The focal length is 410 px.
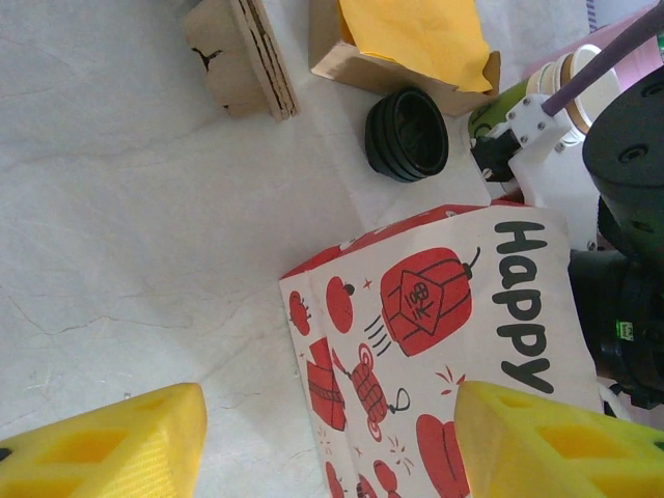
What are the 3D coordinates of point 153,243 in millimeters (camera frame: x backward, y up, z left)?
(-311, 5, 133)

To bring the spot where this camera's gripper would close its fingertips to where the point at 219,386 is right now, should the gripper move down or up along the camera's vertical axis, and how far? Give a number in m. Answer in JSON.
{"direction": "down", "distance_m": 0.075}

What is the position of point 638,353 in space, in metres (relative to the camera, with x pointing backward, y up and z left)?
(-0.153, -0.039, -0.118)

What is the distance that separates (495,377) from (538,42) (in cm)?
62.1

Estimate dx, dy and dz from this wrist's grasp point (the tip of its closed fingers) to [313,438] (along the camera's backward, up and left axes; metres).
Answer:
(-0.272, -0.134, 0.012)

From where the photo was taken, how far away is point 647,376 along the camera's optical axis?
0.508ft

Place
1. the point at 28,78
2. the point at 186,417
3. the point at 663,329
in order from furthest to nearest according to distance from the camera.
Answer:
1. the point at 28,78
2. the point at 663,329
3. the point at 186,417

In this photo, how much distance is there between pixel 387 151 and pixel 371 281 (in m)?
0.203

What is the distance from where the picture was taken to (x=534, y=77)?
1.332 ft

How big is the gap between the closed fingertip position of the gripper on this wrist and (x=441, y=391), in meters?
0.107

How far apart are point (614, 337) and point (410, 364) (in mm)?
85

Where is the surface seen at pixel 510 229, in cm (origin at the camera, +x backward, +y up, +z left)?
(-16.0, 0.8, -7.3)

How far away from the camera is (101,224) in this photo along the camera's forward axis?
0.295 meters

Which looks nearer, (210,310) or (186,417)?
(186,417)

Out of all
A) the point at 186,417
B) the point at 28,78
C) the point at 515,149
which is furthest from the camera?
the point at 28,78

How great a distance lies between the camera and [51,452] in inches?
2.51

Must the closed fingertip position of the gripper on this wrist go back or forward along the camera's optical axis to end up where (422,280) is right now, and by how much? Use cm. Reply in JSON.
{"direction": "forward", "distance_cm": 9.0}

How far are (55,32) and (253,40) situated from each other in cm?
15.0

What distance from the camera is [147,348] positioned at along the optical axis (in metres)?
0.304

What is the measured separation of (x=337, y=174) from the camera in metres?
0.401

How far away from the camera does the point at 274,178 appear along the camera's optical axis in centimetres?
36.6

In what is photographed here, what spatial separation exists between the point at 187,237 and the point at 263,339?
0.351 feet

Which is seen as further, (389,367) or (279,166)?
(279,166)

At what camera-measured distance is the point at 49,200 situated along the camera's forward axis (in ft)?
0.917

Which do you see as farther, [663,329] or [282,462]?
[282,462]

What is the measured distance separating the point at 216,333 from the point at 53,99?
20.8 centimetres

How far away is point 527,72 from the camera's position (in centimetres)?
56.9
